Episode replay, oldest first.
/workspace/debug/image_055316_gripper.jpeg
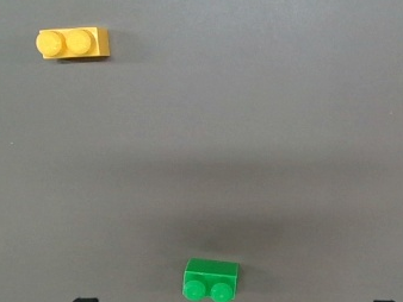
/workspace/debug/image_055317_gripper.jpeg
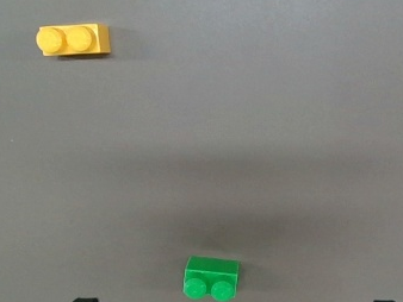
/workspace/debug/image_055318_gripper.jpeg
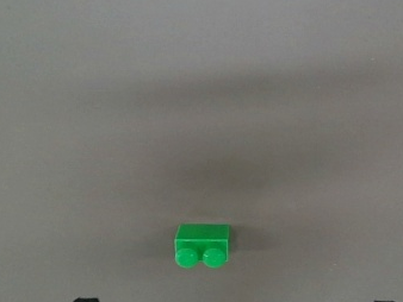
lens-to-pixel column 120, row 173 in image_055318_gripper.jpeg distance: 57.4 centimeters
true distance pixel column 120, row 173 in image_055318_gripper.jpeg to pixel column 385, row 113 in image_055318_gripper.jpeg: 32.3 centimeters
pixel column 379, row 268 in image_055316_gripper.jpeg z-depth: 57.0 centimeters
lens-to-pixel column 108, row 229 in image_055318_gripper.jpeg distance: 60.2 centimeters
